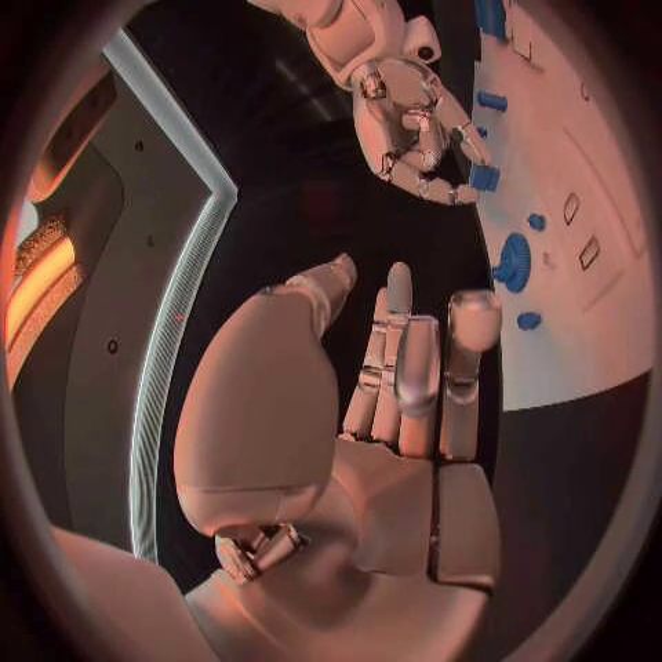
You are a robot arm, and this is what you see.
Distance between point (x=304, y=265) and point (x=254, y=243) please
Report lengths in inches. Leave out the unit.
19

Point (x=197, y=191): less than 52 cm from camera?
no

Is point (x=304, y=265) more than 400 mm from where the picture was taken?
yes

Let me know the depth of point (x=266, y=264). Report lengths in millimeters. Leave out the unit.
968

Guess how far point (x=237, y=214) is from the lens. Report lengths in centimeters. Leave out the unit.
136

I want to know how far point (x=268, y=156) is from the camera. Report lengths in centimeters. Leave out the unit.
123

